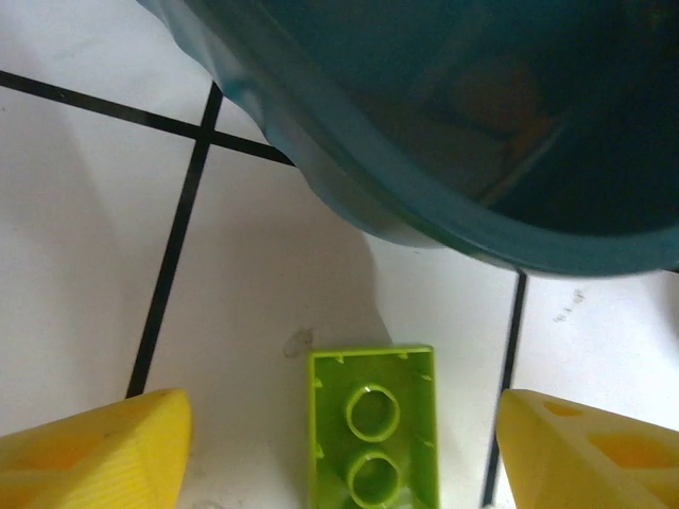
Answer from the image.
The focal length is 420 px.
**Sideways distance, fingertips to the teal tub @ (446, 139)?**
That's 3.0 centimetres right.

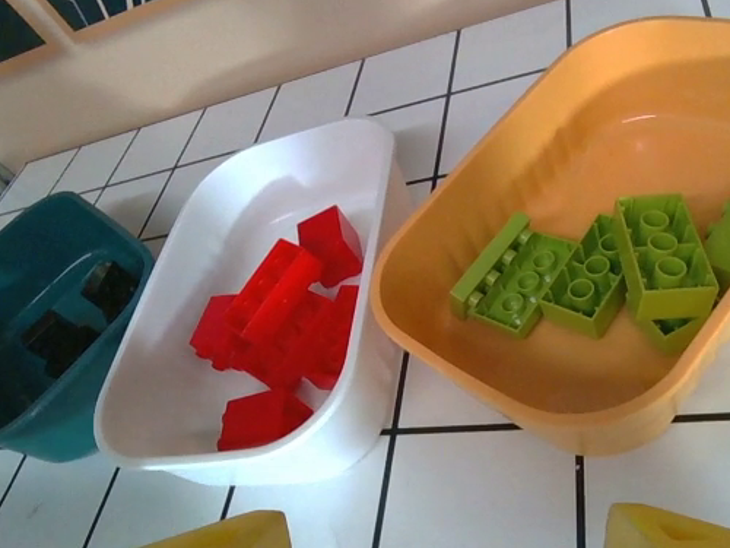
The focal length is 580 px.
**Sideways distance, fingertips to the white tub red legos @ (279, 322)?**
That's 9.4 centimetres left.

